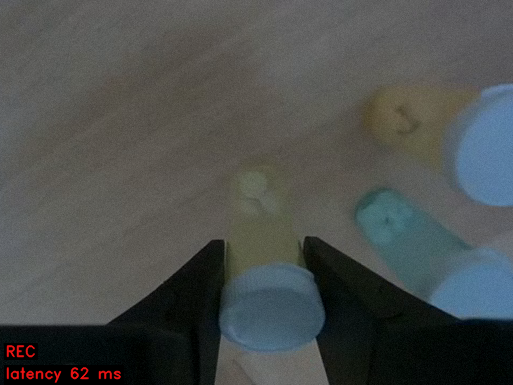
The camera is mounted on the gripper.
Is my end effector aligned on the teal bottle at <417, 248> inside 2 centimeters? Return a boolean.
False
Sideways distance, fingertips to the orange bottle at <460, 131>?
Right 4.2 centimeters
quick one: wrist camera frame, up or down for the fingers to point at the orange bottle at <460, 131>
Up
